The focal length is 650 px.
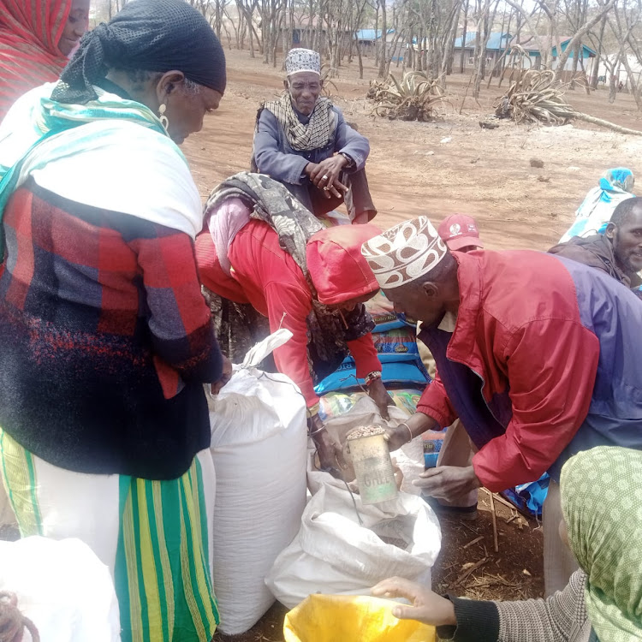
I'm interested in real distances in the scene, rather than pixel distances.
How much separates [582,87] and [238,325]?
25.0 meters

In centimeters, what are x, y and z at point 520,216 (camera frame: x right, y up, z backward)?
(231, 120, -751)

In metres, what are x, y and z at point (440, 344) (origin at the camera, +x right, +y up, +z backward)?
(0.38, -0.08, -2.07)

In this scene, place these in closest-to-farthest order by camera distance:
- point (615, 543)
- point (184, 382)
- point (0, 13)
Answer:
point (615, 543) → point (184, 382) → point (0, 13)

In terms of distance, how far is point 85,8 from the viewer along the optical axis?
97.6 inches

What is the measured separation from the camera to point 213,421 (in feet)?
6.22

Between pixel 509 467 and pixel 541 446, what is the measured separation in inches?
5.1

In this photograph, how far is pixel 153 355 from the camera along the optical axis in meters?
1.44

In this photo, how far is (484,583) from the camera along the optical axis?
2363mm

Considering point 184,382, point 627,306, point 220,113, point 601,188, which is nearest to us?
point 184,382

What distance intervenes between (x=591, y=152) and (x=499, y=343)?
10.1 m

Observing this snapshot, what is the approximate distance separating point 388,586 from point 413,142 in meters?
10.8

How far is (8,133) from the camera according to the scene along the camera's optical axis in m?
1.49

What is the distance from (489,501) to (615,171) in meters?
2.00

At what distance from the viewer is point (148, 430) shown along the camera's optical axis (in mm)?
1465

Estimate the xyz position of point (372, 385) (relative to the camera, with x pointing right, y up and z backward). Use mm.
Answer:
(212, -264, -2650)

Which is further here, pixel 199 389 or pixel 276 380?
pixel 276 380

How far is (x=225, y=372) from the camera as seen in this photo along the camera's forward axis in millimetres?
1742

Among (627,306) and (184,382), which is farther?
(627,306)

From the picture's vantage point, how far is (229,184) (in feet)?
8.39

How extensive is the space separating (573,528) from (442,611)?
49 cm

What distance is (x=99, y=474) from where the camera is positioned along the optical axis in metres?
1.45

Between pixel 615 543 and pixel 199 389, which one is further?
pixel 199 389
